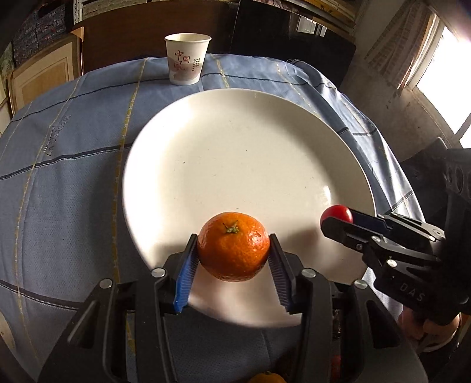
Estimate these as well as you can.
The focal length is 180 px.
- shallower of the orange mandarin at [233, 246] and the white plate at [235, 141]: the orange mandarin
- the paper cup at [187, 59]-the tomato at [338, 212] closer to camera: the tomato
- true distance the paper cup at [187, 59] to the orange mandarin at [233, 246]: 26.6 cm
